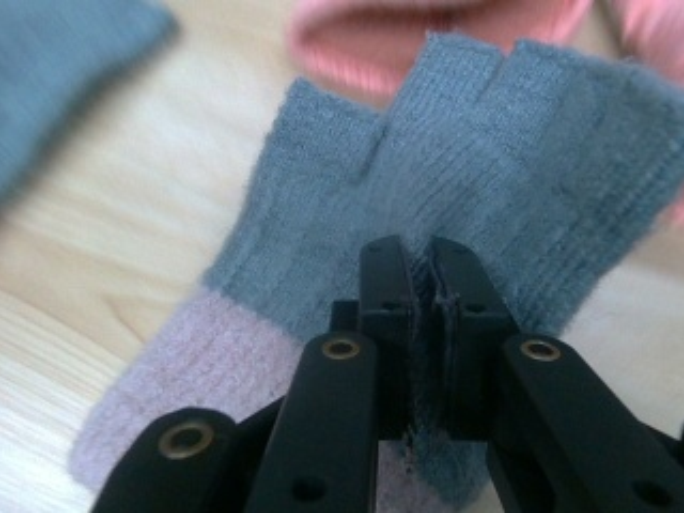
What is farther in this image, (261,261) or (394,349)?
(261,261)

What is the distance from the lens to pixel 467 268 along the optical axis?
84 mm

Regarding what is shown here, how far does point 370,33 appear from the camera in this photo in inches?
6.02

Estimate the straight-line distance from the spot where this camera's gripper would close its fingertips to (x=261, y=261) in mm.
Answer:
35

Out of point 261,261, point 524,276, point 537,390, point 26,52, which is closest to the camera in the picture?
point 537,390

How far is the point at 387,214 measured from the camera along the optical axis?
10.5cm

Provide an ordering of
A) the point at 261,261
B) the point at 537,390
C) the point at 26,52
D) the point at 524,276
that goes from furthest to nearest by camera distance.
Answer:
the point at 26,52, the point at 261,261, the point at 524,276, the point at 537,390

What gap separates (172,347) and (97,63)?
11.1 centimetres

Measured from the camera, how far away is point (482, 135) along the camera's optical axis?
0.102m

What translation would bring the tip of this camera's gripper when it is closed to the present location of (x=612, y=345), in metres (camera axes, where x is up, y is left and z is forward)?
(-0.020, -0.072, 0.032)

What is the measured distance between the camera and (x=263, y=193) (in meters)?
0.121

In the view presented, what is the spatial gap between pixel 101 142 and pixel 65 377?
8.3cm

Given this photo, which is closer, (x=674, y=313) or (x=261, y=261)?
(x=261, y=261)

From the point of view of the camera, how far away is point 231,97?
17.8 cm

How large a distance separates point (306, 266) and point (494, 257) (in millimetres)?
42

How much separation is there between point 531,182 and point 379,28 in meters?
0.086

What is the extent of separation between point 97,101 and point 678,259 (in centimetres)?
21.6

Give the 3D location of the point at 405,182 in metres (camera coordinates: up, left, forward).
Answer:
(0.017, -0.014, 0.105)

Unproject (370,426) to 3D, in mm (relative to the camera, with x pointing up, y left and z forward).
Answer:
(-20, -4, 55)

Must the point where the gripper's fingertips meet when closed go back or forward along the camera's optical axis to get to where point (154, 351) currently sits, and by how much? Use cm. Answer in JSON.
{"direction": "forward", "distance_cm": 3.2}

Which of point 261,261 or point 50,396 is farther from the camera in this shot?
point 50,396

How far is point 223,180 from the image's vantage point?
0.542 feet

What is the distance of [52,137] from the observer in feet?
0.556

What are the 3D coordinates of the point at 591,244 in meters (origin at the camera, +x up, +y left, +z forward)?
(0.002, -0.047, 0.085)

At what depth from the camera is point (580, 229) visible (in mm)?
85

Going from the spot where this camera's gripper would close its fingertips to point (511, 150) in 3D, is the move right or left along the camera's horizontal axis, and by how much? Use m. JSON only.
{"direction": "right", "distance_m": 0.022}

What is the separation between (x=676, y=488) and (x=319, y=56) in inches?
6.16
